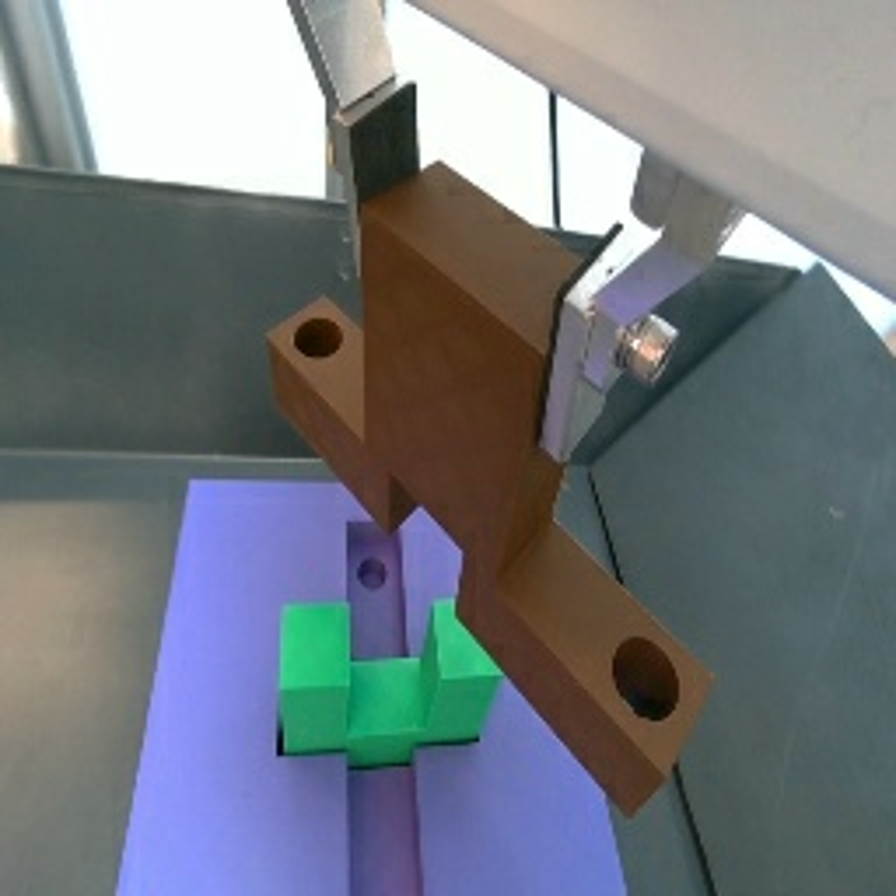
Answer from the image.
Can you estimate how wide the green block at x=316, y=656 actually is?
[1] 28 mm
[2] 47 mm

1

